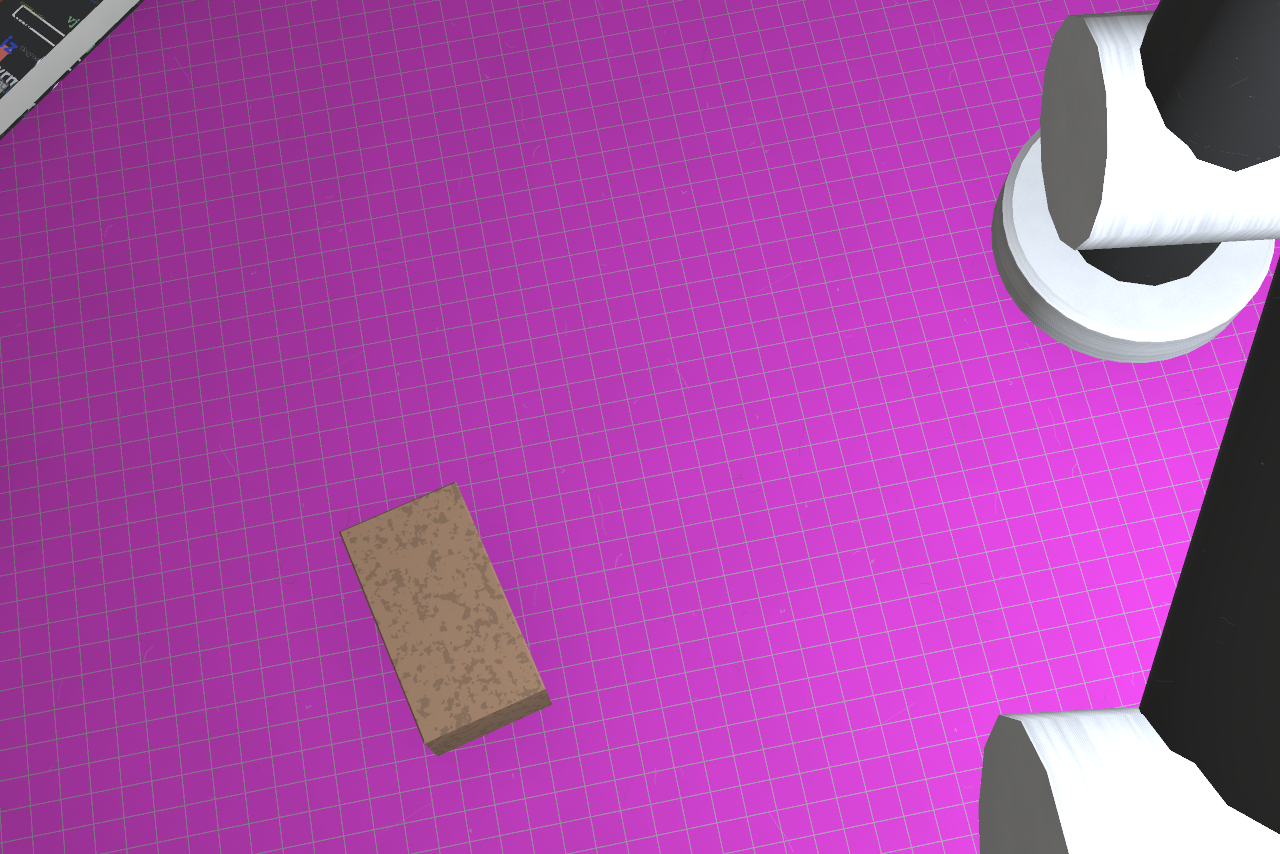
sensor-to-pixel (1050, 591) distance (cm) = 71.0
camera range to the box near (444, 620) (cm) = 66.5
depth order pixel (15, 24) vs pixel (1089, 130) - farther = pixel (15, 24)
Distance (the box near (444, 620), pixel (1050, 591)) (cm) = 28.1
pixel (354, 549) distance to camera (cm) = 67.6
pixel (1013, 171) distance from viewpoint (cm) = 74.6
dist pixel (1089, 130) to pixel (354, 549) (cm) = 36.4
